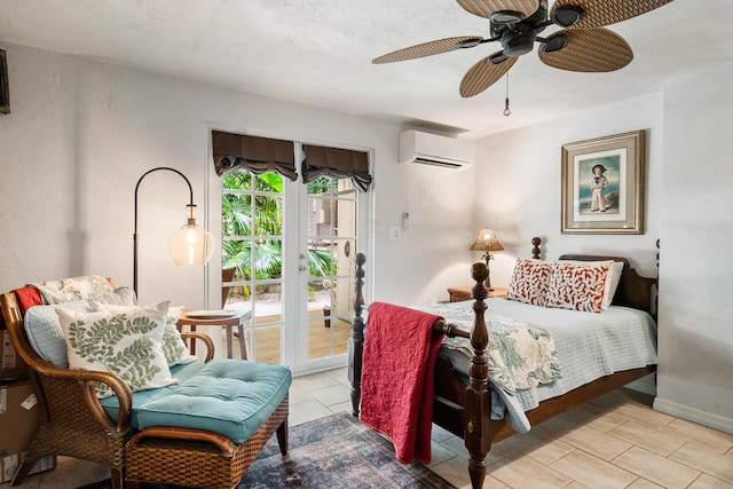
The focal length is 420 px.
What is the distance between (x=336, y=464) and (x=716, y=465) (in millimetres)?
2071

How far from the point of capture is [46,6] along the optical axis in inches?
81.0

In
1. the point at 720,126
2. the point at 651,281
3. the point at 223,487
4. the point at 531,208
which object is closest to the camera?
the point at 223,487

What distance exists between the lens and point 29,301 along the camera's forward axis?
2002mm

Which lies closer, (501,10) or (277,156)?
(501,10)

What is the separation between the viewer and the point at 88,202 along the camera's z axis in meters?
2.71

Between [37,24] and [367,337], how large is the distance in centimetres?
249

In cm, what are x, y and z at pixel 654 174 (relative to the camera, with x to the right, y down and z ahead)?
(223, -54, 325)

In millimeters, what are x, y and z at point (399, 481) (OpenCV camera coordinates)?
(165, 1196, 2117)

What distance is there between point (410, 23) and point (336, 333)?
2.66 m

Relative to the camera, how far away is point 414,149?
3939mm

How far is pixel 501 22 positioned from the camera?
1393 millimetres

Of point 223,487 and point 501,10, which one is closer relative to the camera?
point 501,10

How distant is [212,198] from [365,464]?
2.14m

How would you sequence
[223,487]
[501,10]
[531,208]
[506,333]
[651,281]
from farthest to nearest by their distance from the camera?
[531,208], [651,281], [506,333], [223,487], [501,10]

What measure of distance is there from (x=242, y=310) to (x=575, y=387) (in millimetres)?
2316

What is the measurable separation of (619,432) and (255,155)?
319 centimetres

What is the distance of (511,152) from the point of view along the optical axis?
14.0 ft

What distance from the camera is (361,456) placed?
2.35 metres

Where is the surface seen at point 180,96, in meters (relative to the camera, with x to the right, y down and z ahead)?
(-1.34, -1.07, 3.03)

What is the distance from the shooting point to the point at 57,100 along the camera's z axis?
103 inches

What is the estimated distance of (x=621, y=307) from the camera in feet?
10.7

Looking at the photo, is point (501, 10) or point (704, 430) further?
point (704, 430)
